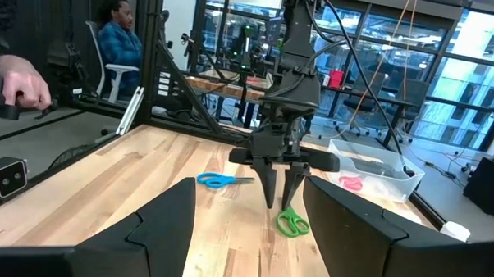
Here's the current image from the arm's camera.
Could you check if the blue scissors seen at (212, 179) is to the left or right of the green scissors seen at (296, 224) in this image?
left
Going by the picture alone, is the green scissors seen at (296, 224) up or down from the blue scissors seen at (212, 179)? One word.
down
